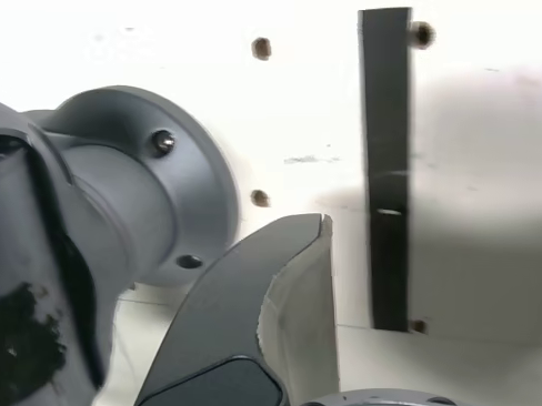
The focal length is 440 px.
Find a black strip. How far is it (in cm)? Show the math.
Pixel: (388, 170)
Edge pixels: (365, 170), (409, 170)
Apparent size = 409 - 365 = 44 px
Real size ≈ 1.9 cm
Distance = focal length · real size / apparent size = 440 · 1.9 / 44 = 19.0 cm
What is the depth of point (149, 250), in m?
0.189
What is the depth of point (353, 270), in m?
0.218
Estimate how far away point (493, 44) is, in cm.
15.5
